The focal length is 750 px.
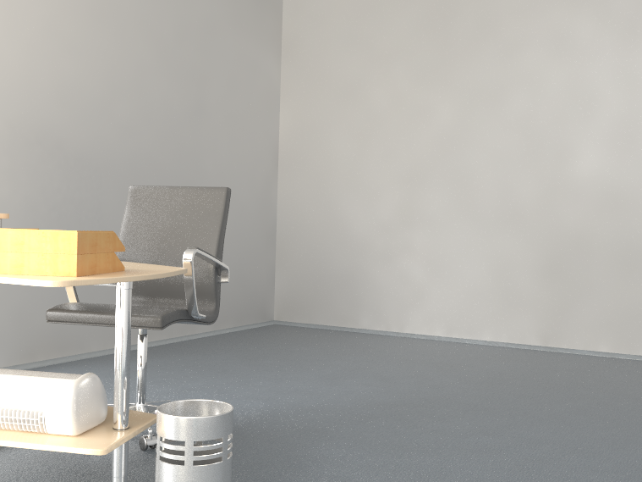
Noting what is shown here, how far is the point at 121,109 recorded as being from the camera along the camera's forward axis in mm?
5082

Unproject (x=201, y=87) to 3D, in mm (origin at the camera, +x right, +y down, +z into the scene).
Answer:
(-918, -1180, 5831)

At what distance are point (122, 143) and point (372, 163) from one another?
2197mm

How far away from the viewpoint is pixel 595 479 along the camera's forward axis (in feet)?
8.78

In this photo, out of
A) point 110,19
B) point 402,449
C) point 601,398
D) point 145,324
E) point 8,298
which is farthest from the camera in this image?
point 110,19

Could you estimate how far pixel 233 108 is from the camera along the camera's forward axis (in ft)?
20.3

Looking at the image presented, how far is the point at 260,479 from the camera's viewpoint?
2.60 metres

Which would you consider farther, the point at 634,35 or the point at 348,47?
the point at 348,47

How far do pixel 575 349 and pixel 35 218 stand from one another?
3883mm

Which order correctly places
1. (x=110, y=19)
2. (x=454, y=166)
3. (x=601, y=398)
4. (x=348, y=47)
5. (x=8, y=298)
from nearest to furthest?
(x=601, y=398), (x=8, y=298), (x=110, y=19), (x=454, y=166), (x=348, y=47)

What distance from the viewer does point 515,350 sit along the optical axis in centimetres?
566

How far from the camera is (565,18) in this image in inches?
222

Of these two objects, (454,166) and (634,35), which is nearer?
(634,35)

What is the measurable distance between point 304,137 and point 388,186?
0.94m

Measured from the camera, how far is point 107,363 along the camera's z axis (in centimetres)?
468

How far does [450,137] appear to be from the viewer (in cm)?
606

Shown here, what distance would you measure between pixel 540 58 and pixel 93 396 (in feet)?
15.2

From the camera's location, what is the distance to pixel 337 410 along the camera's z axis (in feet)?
11.9

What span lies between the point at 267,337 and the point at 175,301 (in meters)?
2.72

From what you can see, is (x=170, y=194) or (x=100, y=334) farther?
(x=100, y=334)

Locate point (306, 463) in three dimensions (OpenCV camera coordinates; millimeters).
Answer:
(-53, 827, 2781)

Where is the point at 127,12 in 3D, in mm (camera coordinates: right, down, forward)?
(-1301, -1535, 5106)

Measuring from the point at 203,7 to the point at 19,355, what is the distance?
116 inches
